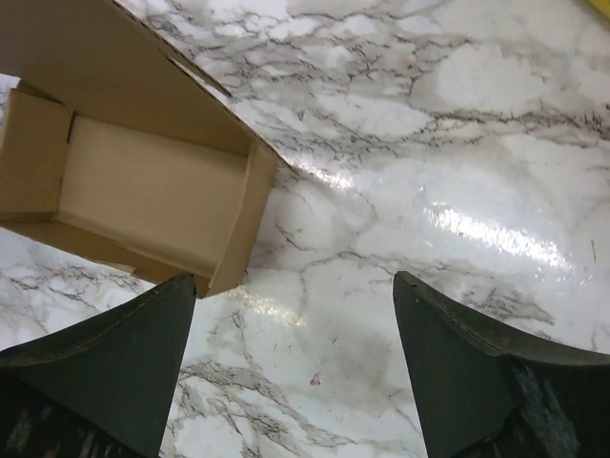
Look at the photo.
Question: Depth check: is the surface at [382, 351] in front of the surface at [62, 303] from the camera's point of view? Answer yes or no.
Answer: yes

Question: Is it more than 0.11 metres from the camera to the surface at [251, 14]? Answer yes or no.
Answer: yes

Question: Estimate the camera's range to the surface at [474, 93]. (in m) Answer in a sentence.
Answer: Seen from the camera, the surface at [474, 93] lies at a depth of 0.237 metres.

Question: Quick sanity check: the surface at [343, 93] more than 0.11 metres out from the camera? Answer yes or no.
Answer: yes

Question: What's the straight distance from the surface at [62, 303] over to the surface at [474, 93] (m)? Answer in a sentence.
Answer: The distance separating the surface at [62, 303] and the surface at [474, 93] is roughly 0.347 metres.

